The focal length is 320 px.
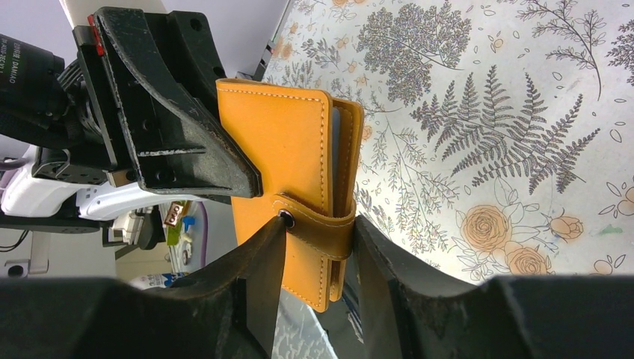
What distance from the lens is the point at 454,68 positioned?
30.5 cm

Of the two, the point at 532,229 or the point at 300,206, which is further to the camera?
the point at 532,229

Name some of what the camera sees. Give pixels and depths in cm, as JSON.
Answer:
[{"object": "card holder", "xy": [277, 149], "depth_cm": 14.3}]

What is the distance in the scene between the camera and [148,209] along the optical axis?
1292 millimetres

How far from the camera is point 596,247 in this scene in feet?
0.706

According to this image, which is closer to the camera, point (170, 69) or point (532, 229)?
point (170, 69)

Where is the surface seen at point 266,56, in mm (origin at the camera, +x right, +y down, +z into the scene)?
(-105, -248, 631)

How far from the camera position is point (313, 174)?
133 millimetres

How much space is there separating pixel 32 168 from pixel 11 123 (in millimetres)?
101

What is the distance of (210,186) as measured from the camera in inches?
6.89

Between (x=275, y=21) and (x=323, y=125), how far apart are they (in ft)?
1.985

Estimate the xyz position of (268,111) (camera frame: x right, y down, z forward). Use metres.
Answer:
(-0.022, -0.030, 0.138)

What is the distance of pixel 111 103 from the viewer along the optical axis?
186 mm

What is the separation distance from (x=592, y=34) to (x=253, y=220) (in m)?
0.266

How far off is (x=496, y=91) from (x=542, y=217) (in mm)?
110

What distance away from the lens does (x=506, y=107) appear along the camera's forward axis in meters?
0.267

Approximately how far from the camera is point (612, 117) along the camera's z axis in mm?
215

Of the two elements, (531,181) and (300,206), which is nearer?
(300,206)
